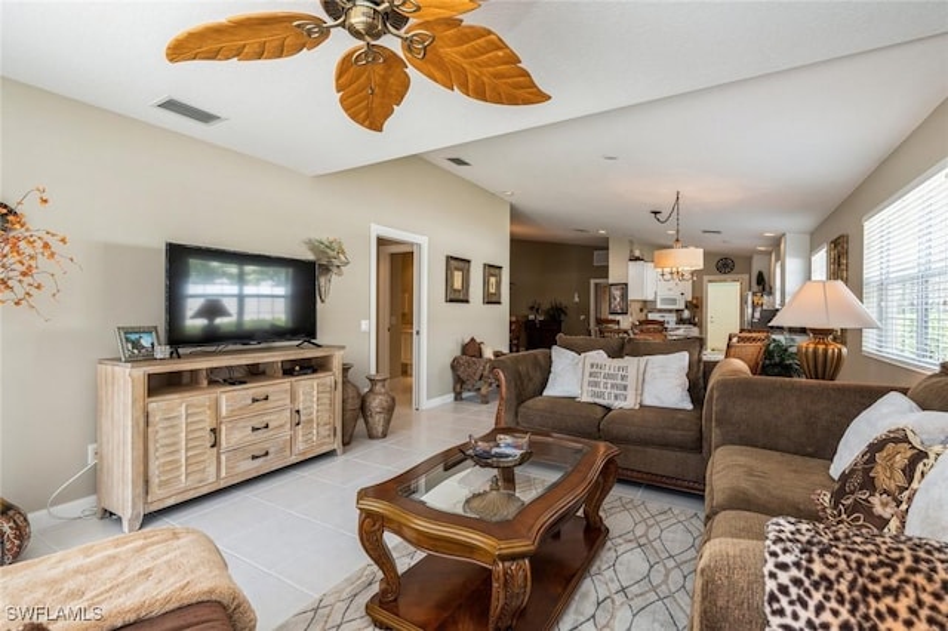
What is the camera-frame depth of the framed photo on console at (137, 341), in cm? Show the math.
Edge pixels: (118, 343), (159, 343)
Physical size across the line of sight ≈ 24.7 cm
Size in the image = 159 - 118 = 41 px
Focal length ≈ 450 px
Depth = focal length · physical size / size in the image = 450 · 24.7 / 41 = 271.1 cm
